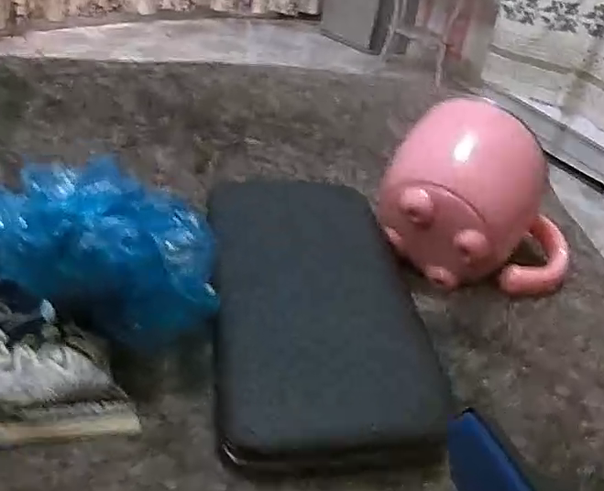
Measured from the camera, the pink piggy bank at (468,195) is twenty-four centimetres away.
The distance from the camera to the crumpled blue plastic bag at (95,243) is sixteen centimetres.
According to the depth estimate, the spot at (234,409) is seventeen centimetres from the camera.
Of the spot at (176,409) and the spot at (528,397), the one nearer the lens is the spot at (176,409).
